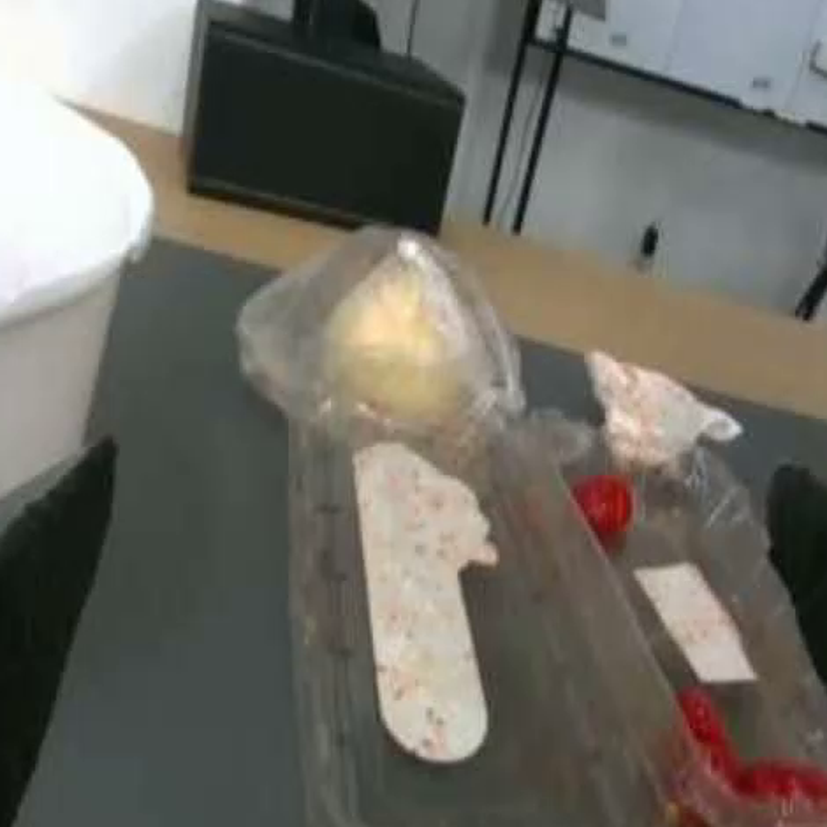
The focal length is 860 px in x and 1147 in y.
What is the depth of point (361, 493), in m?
0.341
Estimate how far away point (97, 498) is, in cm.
12.1
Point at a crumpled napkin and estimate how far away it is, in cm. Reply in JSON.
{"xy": [646, 407], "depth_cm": 45.8}
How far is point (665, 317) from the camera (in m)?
0.721
